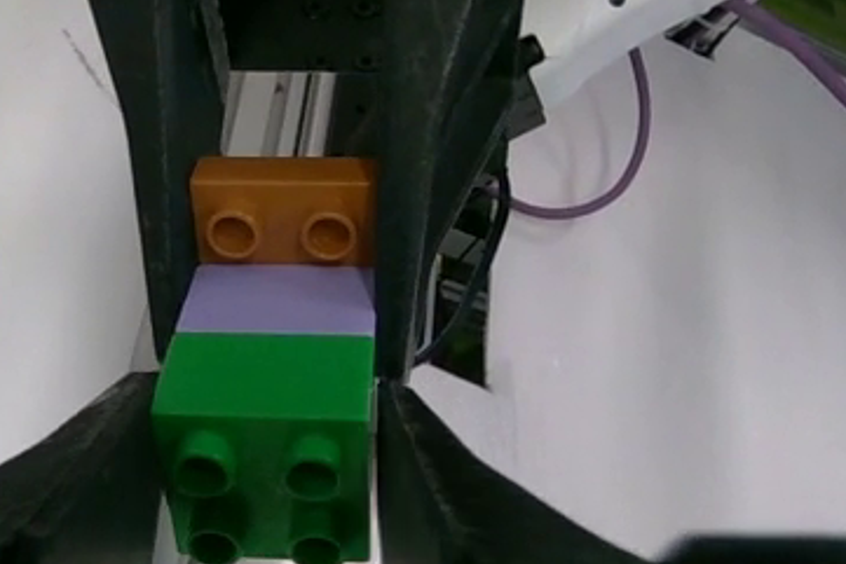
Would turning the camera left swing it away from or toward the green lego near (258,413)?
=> toward
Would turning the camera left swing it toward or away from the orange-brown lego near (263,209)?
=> toward
